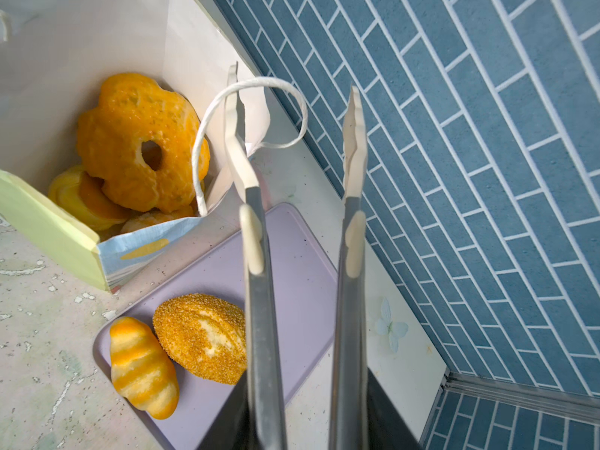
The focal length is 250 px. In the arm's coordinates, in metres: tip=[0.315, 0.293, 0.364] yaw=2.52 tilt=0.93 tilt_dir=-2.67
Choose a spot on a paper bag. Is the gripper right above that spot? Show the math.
Paper bag: at (165, 45)
Where the gripper would land: (182, 343)
Gap right in the image ~ -0.074 m
Gap up in the image ~ 0.266 m
Image right, in the arm's axes = (cos(yaw), sin(yaw)) = (cos(2.52), sin(2.52)) = (-0.813, 0.582)
Image up, in the arm's axes = (-sin(yaw), cos(yaw)) = (-0.582, -0.813)
Move = gap right * image right + gap up * image up = -0.074 * (-0.813, 0.582) + 0.266 * (-0.582, -0.813) = (-0.095, -0.259) m
Target = tip + move = (0.315, 0.293) + (-0.095, -0.259) = (0.220, 0.034) m
Distance to move = sqrt((-0.095)**2 + (-0.259)**2) = 0.276 m
Lined up (within 0.02 m)? 0.276 >= 0.02, so no
